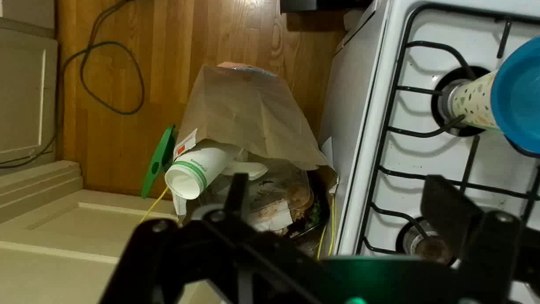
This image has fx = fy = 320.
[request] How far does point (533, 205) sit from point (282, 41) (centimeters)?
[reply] Approx. 105.1 centimeters.
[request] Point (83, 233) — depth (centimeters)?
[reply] Approx. 112.4 centimeters.
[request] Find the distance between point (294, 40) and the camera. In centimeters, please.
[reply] Approx. 130.7 centimeters.
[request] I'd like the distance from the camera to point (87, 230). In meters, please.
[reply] Approx. 1.155 meters.
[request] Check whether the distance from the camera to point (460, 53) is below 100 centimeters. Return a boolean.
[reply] True
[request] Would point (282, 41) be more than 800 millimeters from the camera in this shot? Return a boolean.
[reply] True
